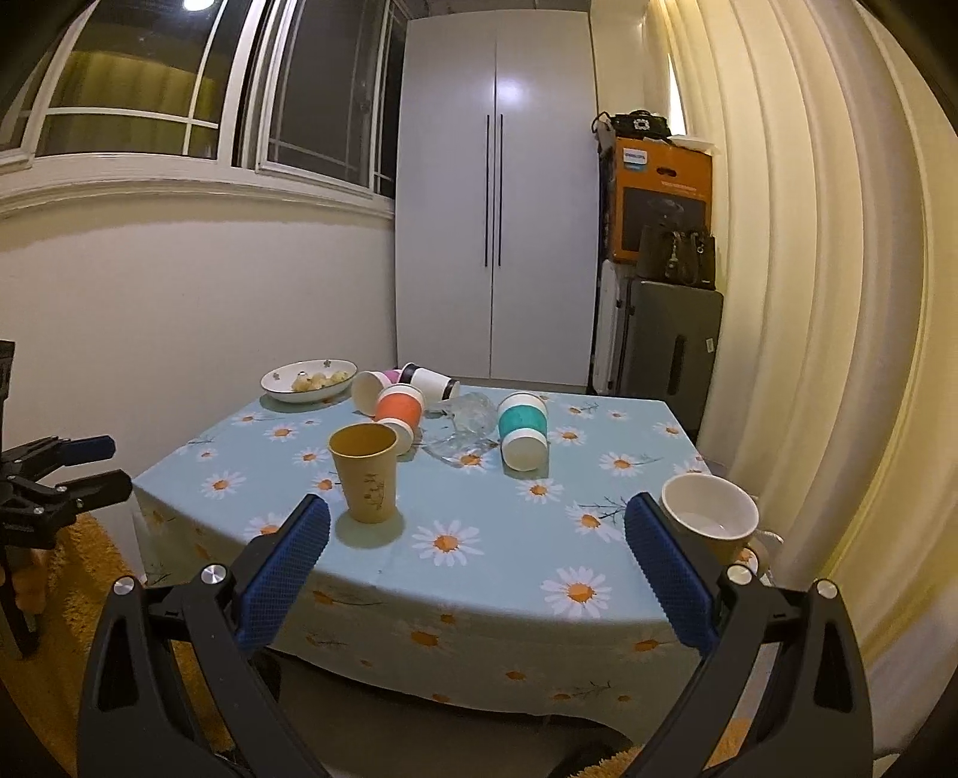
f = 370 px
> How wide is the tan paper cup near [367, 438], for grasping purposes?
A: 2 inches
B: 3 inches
A: 2 inches
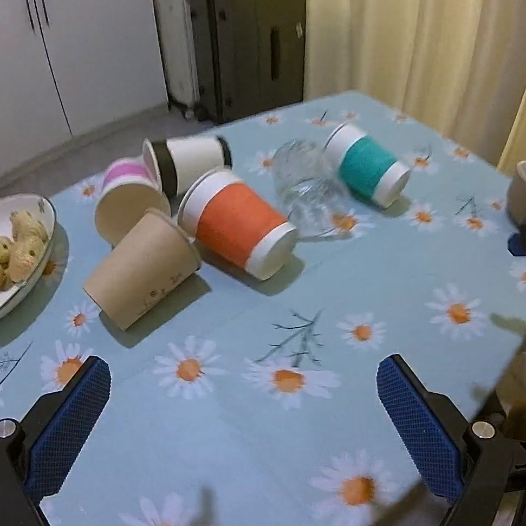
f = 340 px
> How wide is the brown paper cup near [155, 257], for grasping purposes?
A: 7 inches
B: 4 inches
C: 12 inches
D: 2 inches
D: 2 inches
